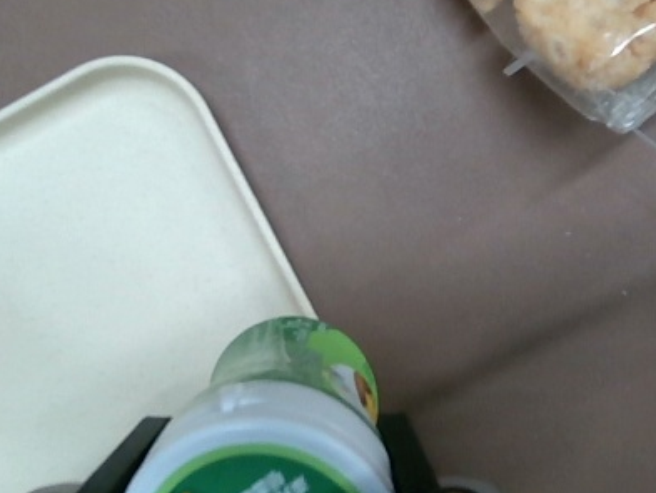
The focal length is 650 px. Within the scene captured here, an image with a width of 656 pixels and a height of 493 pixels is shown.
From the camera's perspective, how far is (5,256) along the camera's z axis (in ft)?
0.777

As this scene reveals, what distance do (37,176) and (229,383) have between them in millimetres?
140

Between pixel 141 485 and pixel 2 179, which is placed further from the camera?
pixel 2 179

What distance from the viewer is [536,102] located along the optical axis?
0.227 metres

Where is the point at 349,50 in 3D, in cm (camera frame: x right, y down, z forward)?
(0.8, -7.1, 23.0)

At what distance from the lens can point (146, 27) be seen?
0.233 meters

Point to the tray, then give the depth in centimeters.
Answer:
(79, 233), 23.5 centimeters

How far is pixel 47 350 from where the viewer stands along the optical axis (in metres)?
0.238

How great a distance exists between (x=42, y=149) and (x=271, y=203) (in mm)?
87

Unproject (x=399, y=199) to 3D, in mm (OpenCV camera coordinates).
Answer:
(26, -17, 232)

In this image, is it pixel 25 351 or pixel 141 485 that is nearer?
pixel 141 485

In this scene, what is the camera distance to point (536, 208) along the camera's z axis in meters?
0.230

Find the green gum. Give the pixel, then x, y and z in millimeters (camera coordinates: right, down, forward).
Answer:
(262,483), at (-12, 43, 118)

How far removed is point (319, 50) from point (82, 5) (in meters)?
0.090

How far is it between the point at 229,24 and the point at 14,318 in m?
0.135

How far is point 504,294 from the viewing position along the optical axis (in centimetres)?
23.2

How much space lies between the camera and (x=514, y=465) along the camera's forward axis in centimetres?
23.5

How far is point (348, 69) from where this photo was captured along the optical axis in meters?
0.230
